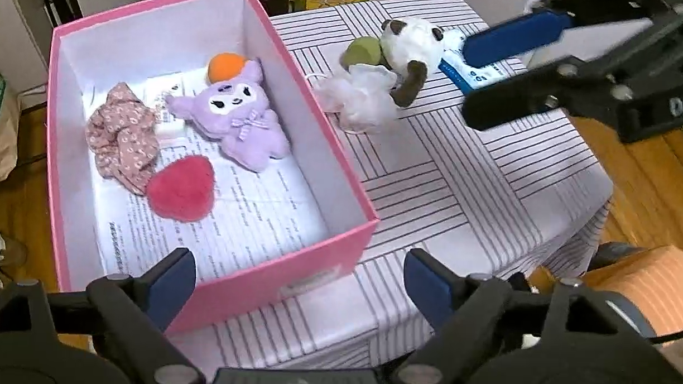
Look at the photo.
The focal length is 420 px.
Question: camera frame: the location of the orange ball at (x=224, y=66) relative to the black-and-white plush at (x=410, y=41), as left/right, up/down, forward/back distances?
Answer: 194 millimeters left, 30 millimeters down, 4 millimeters back

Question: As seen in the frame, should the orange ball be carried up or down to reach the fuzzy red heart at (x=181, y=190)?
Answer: down

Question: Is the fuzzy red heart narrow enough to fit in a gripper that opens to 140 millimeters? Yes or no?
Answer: yes

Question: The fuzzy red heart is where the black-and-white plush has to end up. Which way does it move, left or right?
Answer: left

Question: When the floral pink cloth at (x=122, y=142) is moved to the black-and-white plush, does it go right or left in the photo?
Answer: right

